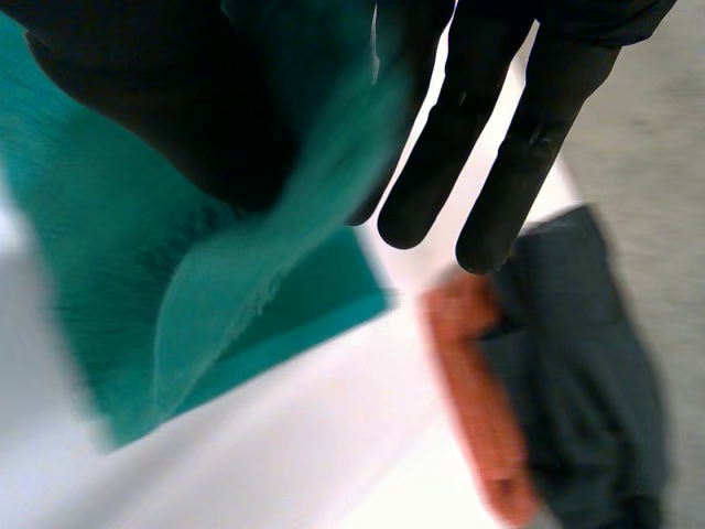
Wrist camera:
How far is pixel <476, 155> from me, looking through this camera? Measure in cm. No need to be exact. About 47 centimeters.
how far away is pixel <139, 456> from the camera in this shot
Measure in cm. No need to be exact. About 20 centimeters.
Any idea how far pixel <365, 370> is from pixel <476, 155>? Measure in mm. About 285 millimeters.
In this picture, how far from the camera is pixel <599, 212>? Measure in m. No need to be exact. About 0.63 meters.
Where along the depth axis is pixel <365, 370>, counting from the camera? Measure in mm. About 300 millimeters.
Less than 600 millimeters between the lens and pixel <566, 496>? Yep.
